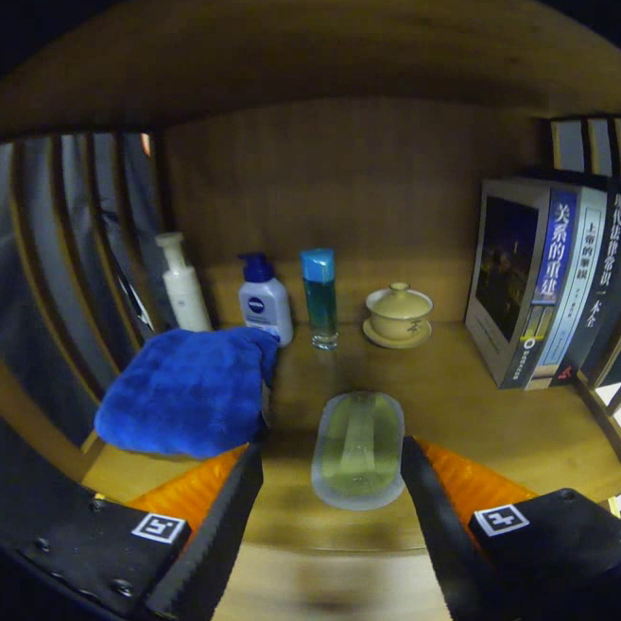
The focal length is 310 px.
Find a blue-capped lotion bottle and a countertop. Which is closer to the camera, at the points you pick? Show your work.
Blue-capped lotion bottle: pixel (265, 299), depth ≈ 36.7 cm
Countertop: pixel (474, 398), depth ≈ 26.6 cm
Depths: 26.6 < 36.7
Closer: countertop
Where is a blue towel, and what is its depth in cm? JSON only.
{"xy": [188, 391], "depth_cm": 22.7}
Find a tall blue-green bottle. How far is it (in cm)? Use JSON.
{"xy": [320, 297], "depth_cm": 34.4}
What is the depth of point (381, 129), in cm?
29.5
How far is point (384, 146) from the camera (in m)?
0.306
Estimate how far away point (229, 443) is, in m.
0.213
